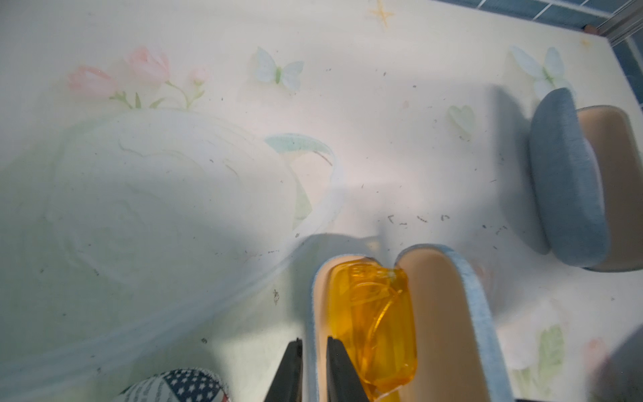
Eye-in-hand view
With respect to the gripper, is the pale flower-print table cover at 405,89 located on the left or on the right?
right
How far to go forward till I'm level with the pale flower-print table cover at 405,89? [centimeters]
approx. 19.0 cm
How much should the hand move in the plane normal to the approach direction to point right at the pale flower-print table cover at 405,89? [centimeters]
right 9.0 cm and up 9.0 cm
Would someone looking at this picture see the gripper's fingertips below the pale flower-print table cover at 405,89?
yes
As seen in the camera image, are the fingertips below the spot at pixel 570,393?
no
